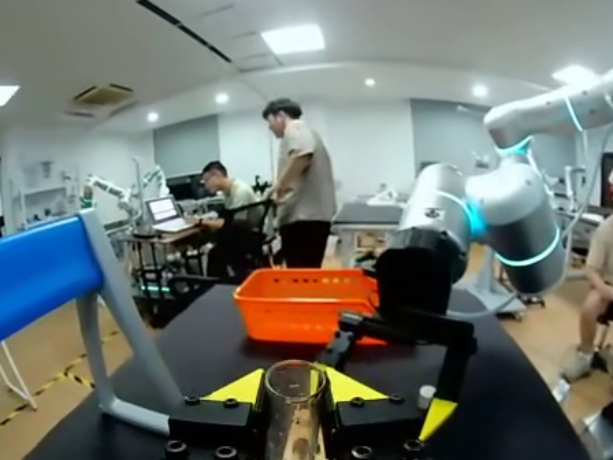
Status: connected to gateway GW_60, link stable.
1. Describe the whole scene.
A gripper with yellow parts holds a clear cylindrical container above a dark table, where an orange plastic basket sits near a second gripper on a white and grey robot arm. Behind the table, one person sits by an open laptop while another stands nearby, and someone else is partly visible at the right edge. The room has white walls, ceiling lights and more robotic equipment in the background.
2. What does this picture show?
A gripper holds a clear cylindrical container over a dark table with an orange basket and a robot arm, in a room with several people.
3. I'd like to know which is nearer the camera: the point located at column 292, row 434 or the spot at column 96, row 449.
point located at column 292, row 434
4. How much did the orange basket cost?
The photo can't tell me that.
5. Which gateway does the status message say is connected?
The connected gateway is GW_60.
